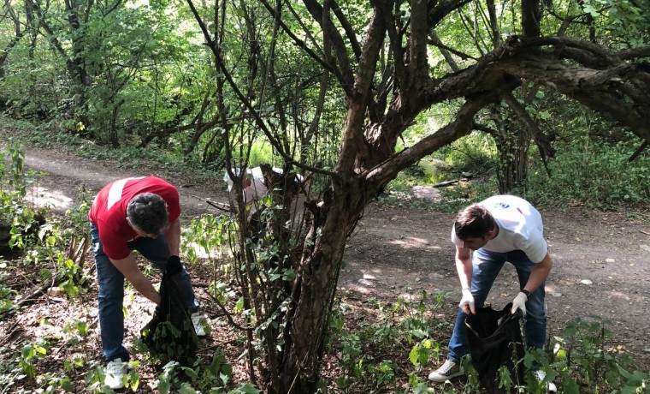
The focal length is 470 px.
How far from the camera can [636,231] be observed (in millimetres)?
6531

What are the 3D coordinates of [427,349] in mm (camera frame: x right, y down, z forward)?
(553, 826, 2549)

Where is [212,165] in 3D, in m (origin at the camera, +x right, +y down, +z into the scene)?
(-2.59, -0.72, 10.84)

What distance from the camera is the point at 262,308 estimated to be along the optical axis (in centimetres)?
284

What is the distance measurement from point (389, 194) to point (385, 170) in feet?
22.3

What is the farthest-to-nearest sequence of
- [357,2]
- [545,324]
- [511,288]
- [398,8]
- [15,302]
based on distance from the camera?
[357,2] → [511,288] → [15,302] → [545,324] → [398,8]

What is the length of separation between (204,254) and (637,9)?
13.8 ft

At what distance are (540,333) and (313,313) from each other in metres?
1.56

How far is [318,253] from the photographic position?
2299 mm

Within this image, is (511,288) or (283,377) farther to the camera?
(511,288)

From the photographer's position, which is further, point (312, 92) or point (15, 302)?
point (312, 92)

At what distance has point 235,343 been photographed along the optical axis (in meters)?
3.12

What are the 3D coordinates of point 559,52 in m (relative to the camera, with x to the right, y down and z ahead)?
(0.91, -0.56, 1.83)

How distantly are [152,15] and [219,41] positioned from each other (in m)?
8.87

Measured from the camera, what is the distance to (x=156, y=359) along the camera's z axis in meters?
2.83

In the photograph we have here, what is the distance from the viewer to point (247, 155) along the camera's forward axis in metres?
2.29

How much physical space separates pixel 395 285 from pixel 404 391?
81.6 inches

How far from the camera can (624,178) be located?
7.65 metres

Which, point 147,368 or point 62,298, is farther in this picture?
point 62,298

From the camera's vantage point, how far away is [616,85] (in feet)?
5.01

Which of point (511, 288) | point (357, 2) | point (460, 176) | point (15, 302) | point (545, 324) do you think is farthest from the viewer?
point (460, 176)

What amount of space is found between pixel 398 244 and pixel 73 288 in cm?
406

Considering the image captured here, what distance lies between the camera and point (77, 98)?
1144cm
